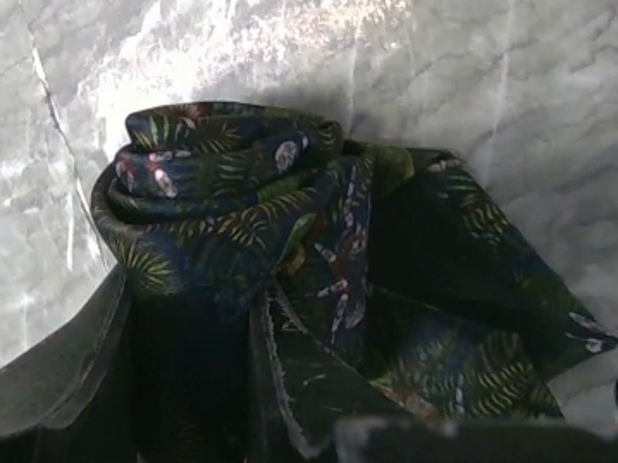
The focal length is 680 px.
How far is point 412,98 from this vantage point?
0.537 ft

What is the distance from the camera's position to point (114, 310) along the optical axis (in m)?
0.111

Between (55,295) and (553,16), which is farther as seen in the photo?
(55,295)

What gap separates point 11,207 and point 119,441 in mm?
134

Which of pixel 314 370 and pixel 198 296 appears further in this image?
pixel 198 296

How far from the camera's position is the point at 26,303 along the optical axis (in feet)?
0.715

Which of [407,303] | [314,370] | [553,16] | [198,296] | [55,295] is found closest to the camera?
[314,370]

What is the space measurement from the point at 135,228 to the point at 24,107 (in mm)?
106

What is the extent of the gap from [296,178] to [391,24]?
0.052 metres

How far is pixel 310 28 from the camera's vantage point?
0.165m

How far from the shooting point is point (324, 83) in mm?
168

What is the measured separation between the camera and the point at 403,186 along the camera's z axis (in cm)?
16.4

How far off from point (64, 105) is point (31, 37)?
0.88 inches

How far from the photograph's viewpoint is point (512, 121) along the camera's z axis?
0.159 meters

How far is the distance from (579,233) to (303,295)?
0.067 metres

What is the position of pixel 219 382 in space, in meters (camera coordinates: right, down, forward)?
(-0.016, 0.027, 0.120)

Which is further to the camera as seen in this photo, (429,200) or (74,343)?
(429,200)

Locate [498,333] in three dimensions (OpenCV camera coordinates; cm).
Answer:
(4.3, 2.3, 16.3)

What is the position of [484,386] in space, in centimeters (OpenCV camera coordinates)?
(4.0, 3.6, 16.3)

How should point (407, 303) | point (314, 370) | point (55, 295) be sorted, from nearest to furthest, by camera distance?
point (314, 370), point (407, 303), point (55, 295)

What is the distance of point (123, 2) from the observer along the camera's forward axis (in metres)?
0.177

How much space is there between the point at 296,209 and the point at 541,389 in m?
0.077

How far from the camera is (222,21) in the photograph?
171mm
